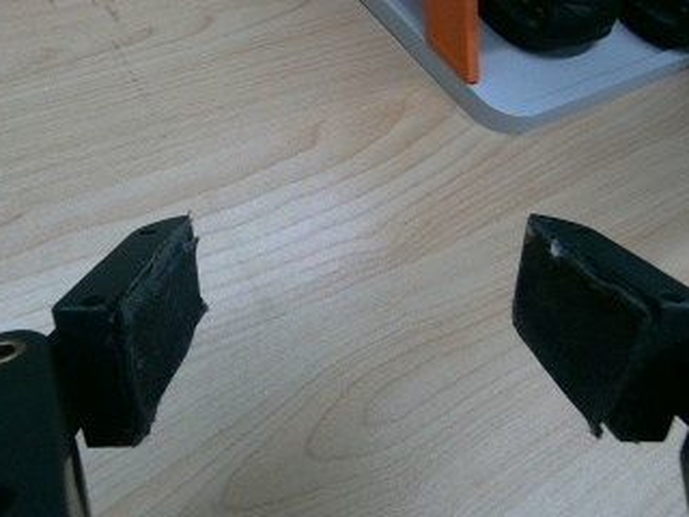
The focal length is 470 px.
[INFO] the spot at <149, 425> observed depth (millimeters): 79
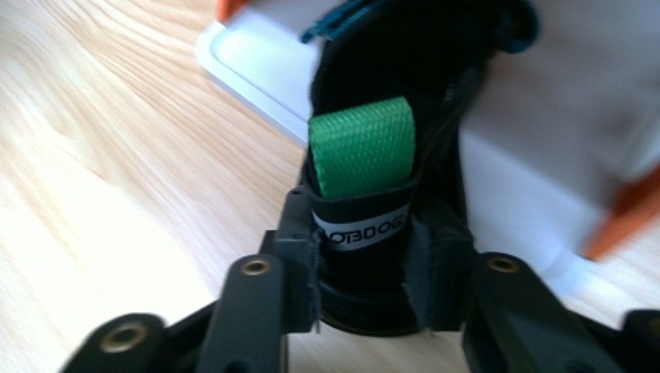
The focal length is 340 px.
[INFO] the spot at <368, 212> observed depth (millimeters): 84
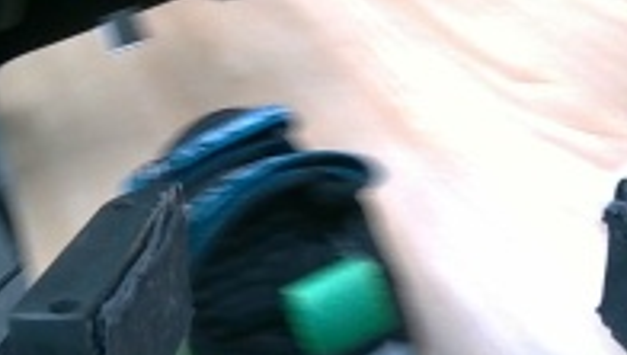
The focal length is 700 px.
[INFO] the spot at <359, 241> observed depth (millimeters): 202
